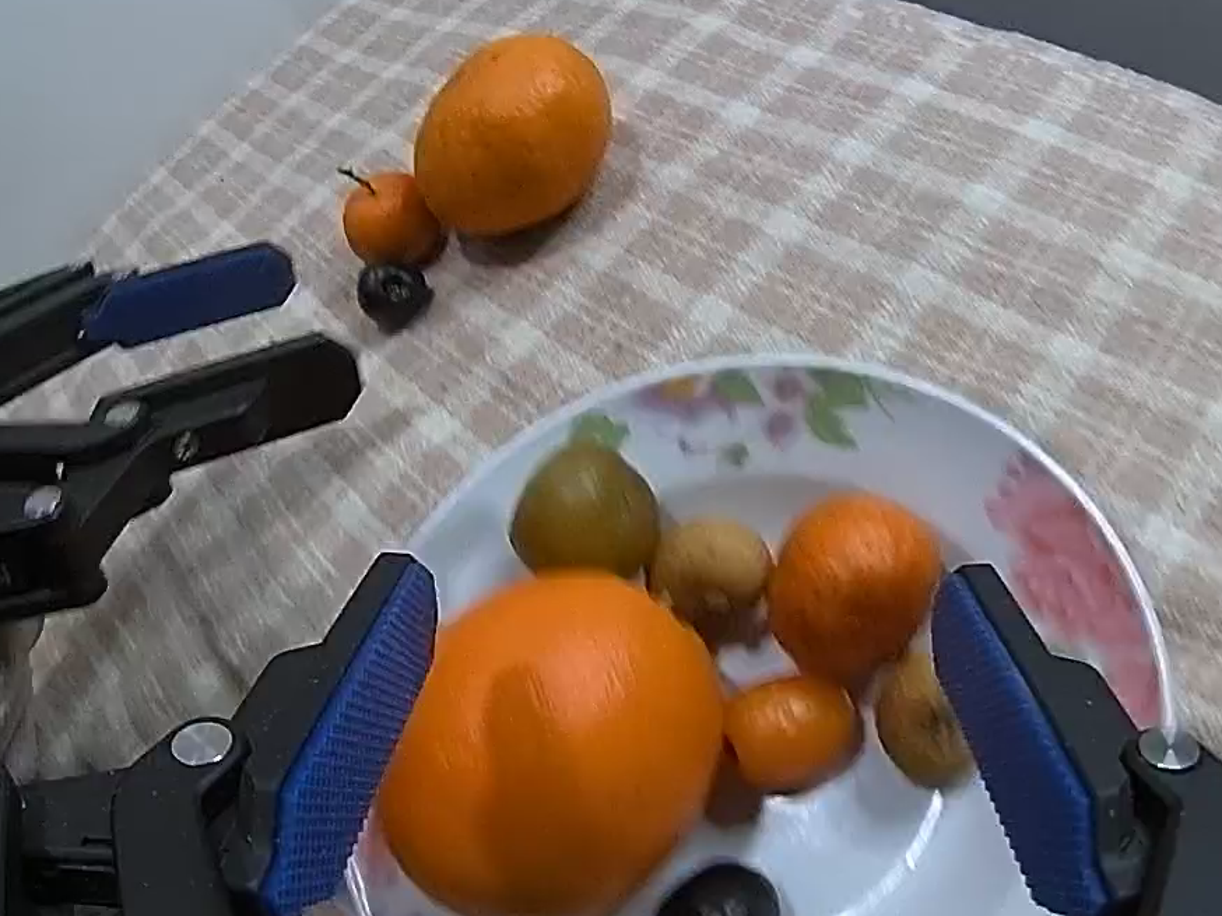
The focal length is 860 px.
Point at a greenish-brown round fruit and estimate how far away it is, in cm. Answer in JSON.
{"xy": [585, 511], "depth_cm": 18.2}
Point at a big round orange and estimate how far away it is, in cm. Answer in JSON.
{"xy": [554, 748], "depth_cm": 13.2}
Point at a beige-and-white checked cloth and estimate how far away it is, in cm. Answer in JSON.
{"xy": [1162, 252], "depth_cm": 22.7}
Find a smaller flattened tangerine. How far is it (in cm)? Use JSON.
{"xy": [792, 727], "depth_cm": 16.0}
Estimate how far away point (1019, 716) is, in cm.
7.9
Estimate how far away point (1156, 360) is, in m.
0.210
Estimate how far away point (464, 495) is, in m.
0.207
